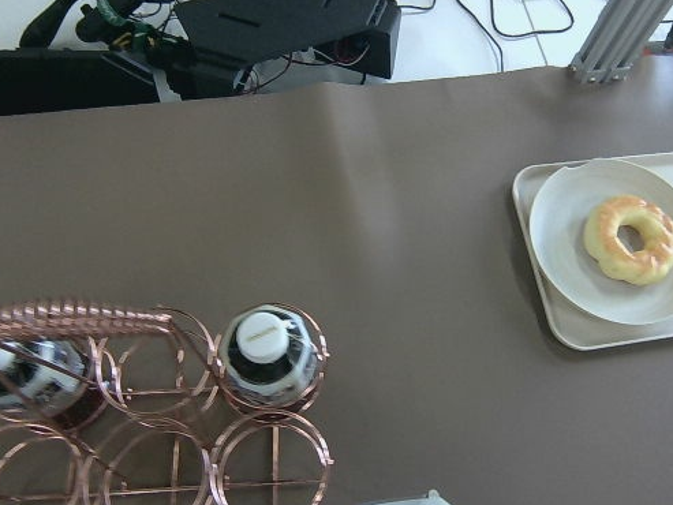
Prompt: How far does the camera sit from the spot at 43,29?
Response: About 87.5 cm from the camera.

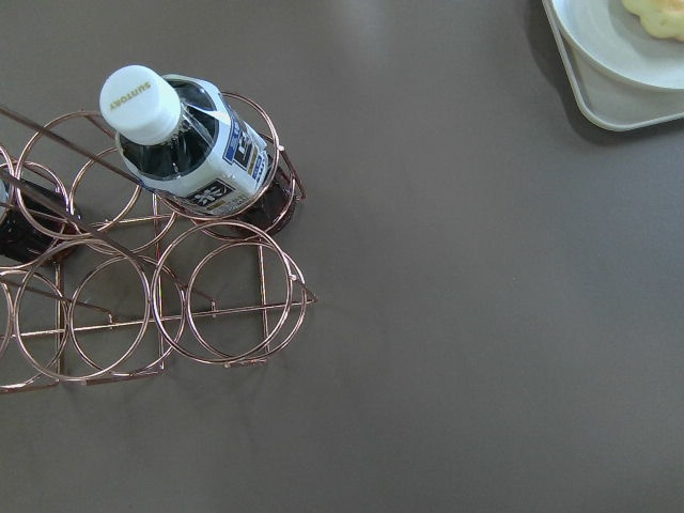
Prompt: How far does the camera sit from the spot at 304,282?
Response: About 41.0 cm from the camera.

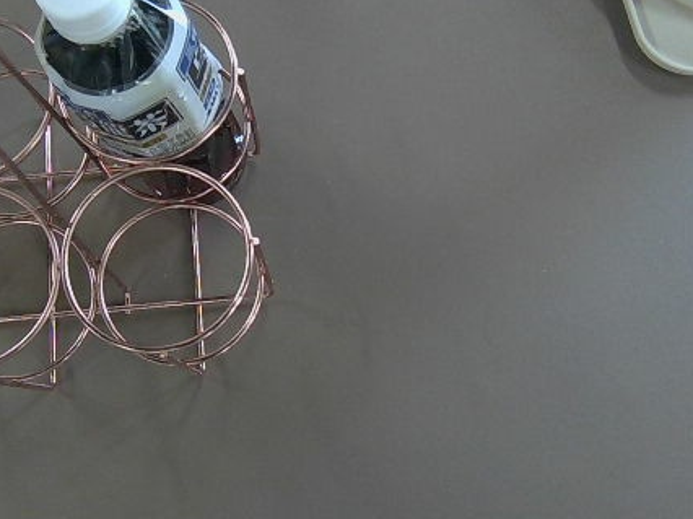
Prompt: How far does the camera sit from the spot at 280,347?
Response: About 44.1 cm from the camera.

